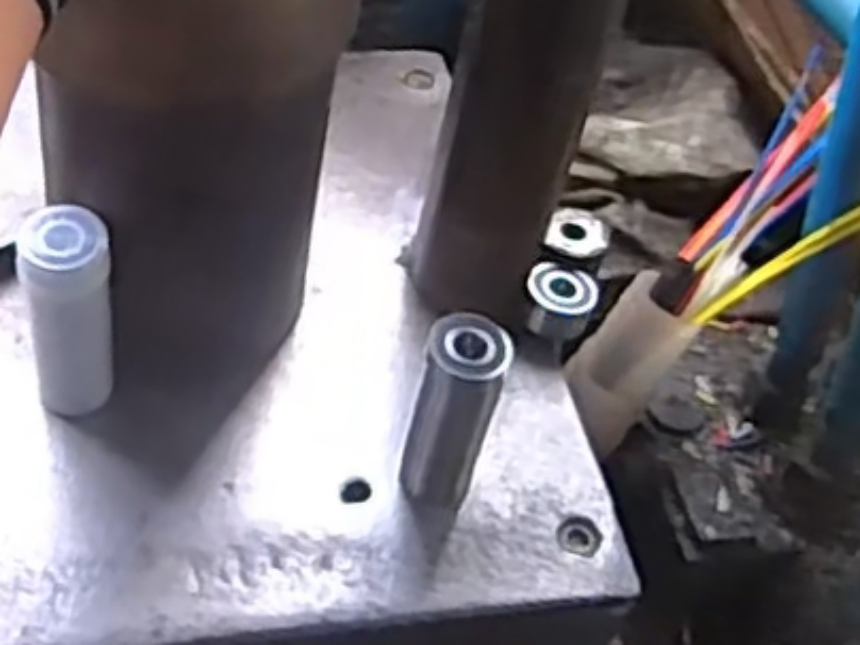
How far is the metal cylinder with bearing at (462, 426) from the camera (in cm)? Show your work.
Endpoints: (481, 316), (420, 511)
Real span ≈ 9.2 cm
Apparent span = √((481 − 420)² + (511 − 316)²) = 204 px
Focal length ≈ 1260 px
Distance from the camera = focal length × real span ÷ apparent span = 1260 × 9.2 ÷ 204 = 56.8 cm
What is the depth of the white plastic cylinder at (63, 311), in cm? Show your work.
Endpoints: (63, 204), (67, 419)
Real span ≈ 9.9 cm
Apparent span = √((67 − 63)² + (419 − 204)²) = 215 px
Distance from the camera = focal length × real span ÷ apparent span = 1260 × 9.9 ÷ 215 = 58.0 cm
